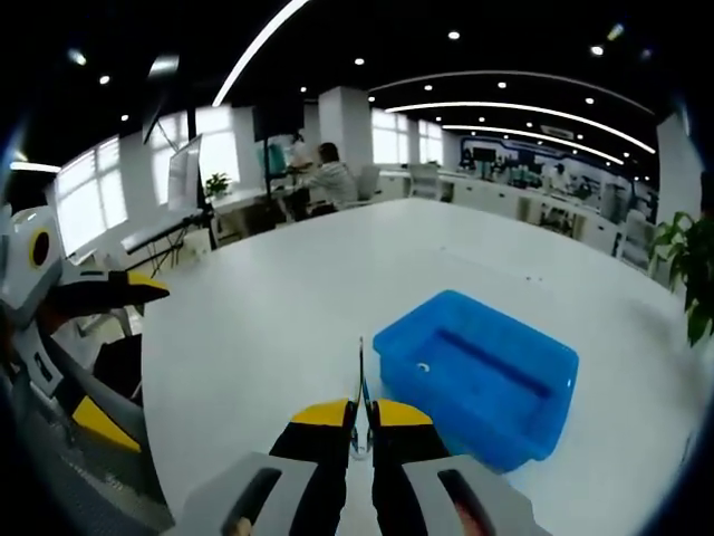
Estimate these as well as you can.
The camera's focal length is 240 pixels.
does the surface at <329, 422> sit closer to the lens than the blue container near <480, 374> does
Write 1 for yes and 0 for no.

1

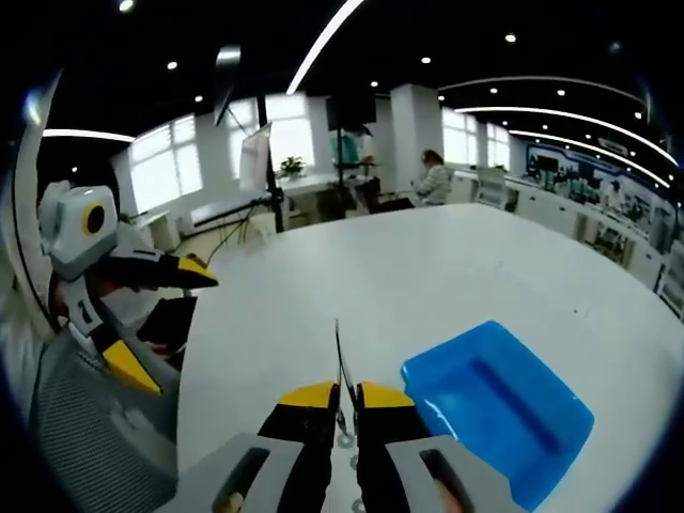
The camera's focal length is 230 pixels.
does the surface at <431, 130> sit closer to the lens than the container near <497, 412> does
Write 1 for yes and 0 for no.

0

